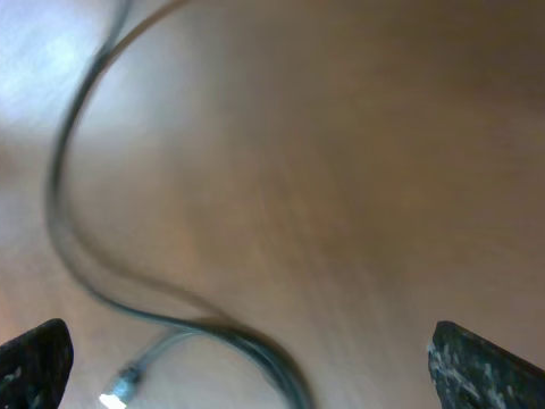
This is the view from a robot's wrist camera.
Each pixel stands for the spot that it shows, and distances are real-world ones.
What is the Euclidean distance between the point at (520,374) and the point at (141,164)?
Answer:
around 0.234m
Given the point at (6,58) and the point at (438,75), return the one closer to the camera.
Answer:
the point at (438,75)
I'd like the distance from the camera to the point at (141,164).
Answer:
around 0.250m
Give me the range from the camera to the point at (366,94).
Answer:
around 0.215m
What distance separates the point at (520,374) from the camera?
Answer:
around 0.068m
